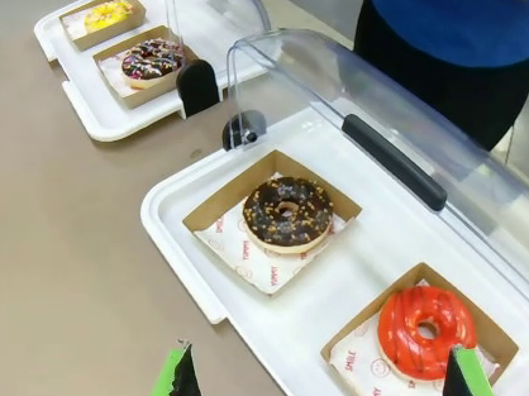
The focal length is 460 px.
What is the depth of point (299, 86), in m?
0.353
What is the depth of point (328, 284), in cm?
46.0
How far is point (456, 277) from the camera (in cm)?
47.0
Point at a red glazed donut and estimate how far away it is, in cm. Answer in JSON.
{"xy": [428, 308], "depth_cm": 40.8}
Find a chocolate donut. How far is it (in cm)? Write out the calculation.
Pixel: (290, 210)
Edge pixels: (243, 215), (332, 215)
Apparent span = 332 - 243 = 89 px
Real span: about 9.2 cm
Depth = focal length * real span / apparent span = 460 * 9.2 / 89 = 47.6 cm
